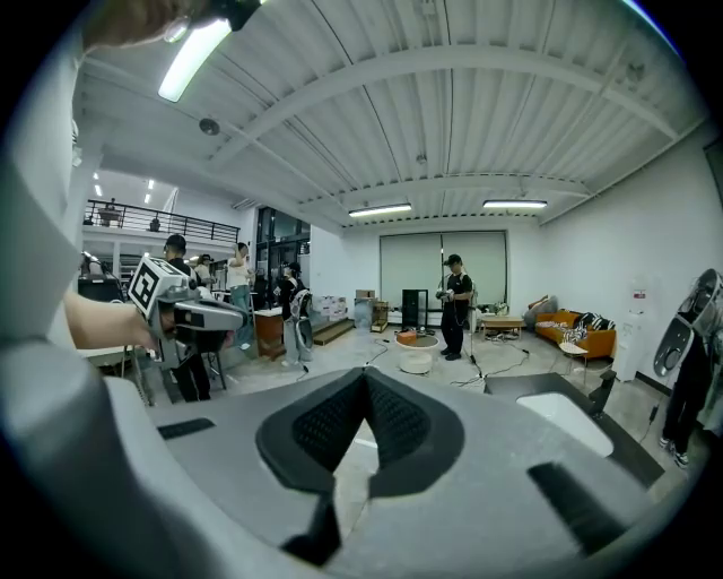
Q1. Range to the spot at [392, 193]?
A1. Somewhere near 8.8 feet.

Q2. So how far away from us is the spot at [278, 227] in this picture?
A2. Depth: 22.9 feet.

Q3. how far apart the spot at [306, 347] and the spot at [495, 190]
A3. About 14.1 feet.

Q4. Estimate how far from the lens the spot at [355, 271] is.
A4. That's 17.2 feet.

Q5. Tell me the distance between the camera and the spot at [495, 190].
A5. Close to 8.1 feet.

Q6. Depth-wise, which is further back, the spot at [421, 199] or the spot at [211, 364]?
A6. The spot at [421, 199] is more distant.

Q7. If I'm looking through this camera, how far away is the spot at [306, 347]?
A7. It's roughly 8.0 feet from the lens.

